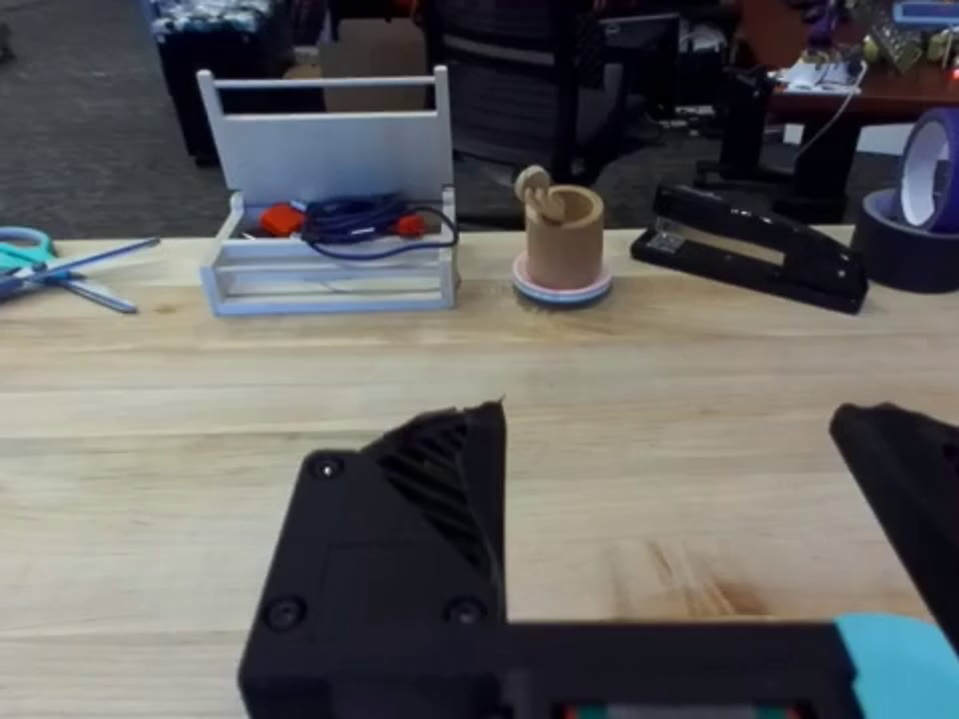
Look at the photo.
The physical width of the stapler at [816, 276] comes out to 5.9 centimetres.
Between the stapler at [816, 276] and the wood grain at [96, 436], the one closer to the camera is the wood grain.
Judging from the image, the stapler at [816, 276] is about 16.6 centimetres long.
